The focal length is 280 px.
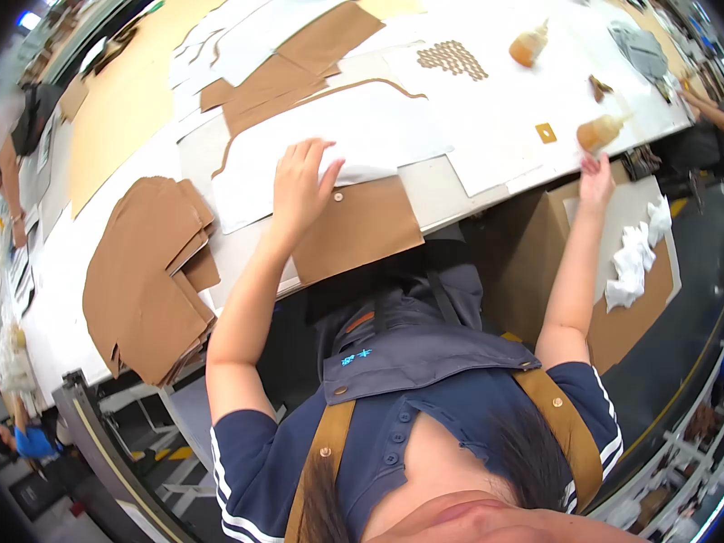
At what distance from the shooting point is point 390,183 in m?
0.42

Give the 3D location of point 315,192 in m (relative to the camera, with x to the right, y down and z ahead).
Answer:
(-0.060, -0.102, 0.346)

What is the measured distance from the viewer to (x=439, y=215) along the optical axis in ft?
1.39

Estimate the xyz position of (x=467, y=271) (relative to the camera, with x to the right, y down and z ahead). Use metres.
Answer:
(0.234, 0.001, 0.592)

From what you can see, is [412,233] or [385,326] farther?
[385,326]

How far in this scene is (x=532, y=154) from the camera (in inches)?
16.12

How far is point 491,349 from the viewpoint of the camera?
0.29m

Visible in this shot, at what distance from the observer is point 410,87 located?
0.41 meters

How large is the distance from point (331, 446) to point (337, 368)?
0.10m

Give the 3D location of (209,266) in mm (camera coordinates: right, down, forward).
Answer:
(-266, -9, 433)

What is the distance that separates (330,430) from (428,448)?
0.09 metres

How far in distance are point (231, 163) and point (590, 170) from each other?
0.69 m

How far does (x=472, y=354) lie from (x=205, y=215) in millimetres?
452

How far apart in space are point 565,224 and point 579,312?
20.0cm

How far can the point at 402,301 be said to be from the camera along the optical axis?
1.765 ft

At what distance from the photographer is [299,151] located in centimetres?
34.3

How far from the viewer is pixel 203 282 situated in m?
0.43

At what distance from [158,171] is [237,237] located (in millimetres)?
254

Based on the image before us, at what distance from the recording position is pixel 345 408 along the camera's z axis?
24.7 centimetres
